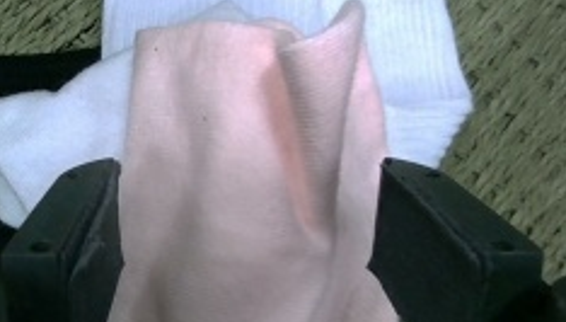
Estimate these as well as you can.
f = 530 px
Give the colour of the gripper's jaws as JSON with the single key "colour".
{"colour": "black"}
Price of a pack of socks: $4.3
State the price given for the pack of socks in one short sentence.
The pack of socks costs $4.3.
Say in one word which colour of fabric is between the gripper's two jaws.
Pink
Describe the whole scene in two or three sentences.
A piece of pink fabric, which looks like a sock, is between the two dark jaws of a gripper. White fabric with a ribbed texture lies behind it, and something black shows at the left edge. Everything is over a rough, woven-looking greenish-brown surface.
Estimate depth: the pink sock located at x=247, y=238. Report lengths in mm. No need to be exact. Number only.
102
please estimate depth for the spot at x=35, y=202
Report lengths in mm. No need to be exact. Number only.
129
